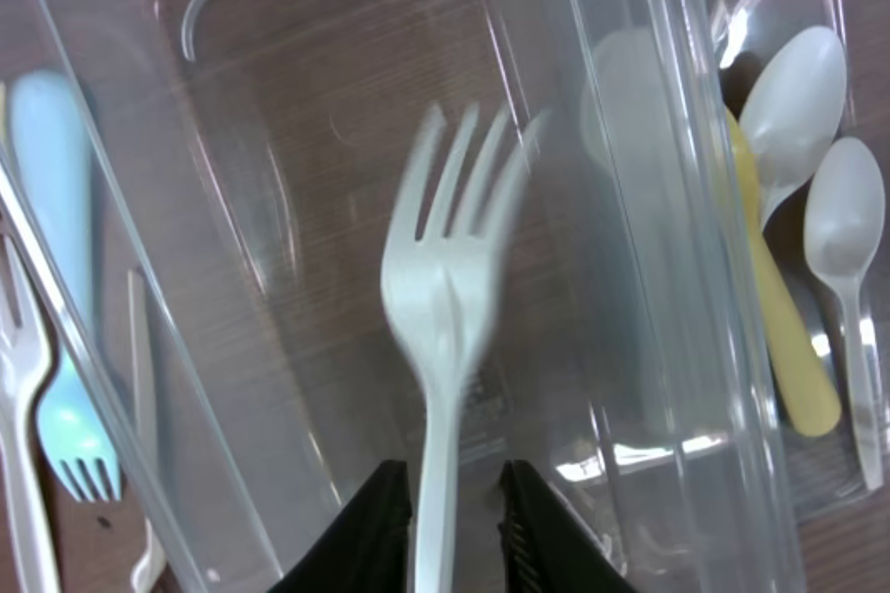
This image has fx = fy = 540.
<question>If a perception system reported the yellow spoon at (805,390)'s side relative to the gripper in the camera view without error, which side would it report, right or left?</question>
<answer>right</answer>
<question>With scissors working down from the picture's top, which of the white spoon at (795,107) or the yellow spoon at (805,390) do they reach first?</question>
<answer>the white spoon</answer>
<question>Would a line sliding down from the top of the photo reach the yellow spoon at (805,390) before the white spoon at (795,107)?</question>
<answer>no</answer>
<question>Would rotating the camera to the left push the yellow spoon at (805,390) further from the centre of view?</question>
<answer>yes</answer>
